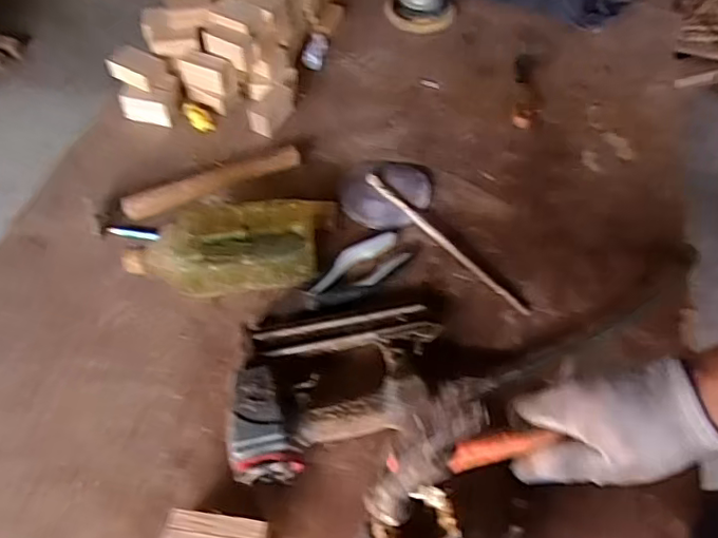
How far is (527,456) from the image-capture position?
42.9 cm

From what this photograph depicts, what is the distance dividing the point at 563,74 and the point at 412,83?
0.234 meters

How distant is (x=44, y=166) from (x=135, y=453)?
5.009ft

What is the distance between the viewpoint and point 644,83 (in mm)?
906

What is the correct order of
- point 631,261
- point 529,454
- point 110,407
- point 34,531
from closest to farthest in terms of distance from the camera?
point 529,454 → point 34,531 → point 110,407 → point 631,261

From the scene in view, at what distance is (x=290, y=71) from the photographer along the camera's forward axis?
88.7 cm

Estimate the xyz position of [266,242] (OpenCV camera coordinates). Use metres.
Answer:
(-0.115, -0.034, 0.745)

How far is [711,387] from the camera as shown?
15.50 inches

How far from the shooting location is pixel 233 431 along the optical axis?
21.60 inches

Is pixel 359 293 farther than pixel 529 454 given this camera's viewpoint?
Yes

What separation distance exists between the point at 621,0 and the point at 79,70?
173.6 centimetres

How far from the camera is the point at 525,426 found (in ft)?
1.447

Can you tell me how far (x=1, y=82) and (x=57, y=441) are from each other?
1773 mm

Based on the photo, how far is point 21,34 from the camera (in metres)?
2.284

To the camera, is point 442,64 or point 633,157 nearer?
point 633,157

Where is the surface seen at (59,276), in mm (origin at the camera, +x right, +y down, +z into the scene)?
(-348, 9, 698)

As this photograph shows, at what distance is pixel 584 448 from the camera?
41.6cm

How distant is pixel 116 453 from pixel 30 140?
1616mm

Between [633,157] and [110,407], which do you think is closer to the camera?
[110,407]

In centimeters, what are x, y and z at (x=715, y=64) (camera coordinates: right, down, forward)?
(117.7, -67.5, 196.5)

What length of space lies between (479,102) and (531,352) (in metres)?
0.415

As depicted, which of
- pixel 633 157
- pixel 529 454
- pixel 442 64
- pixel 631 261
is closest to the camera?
pixel 529 454

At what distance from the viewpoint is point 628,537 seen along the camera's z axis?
54.8 cm
